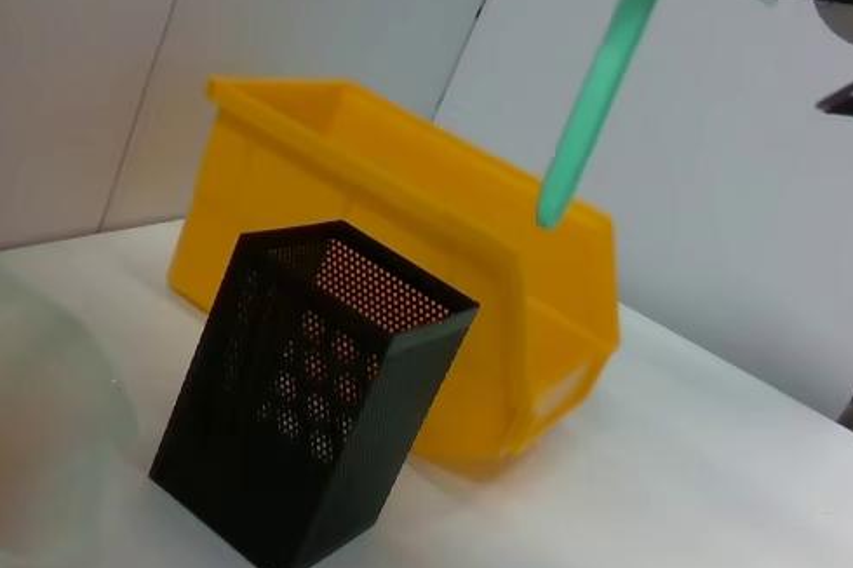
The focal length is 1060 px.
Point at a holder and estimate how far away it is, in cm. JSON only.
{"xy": [307, 387], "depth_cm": 37.3}
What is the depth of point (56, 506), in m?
0.315
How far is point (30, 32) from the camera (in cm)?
48.9
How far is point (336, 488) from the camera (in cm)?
38.1
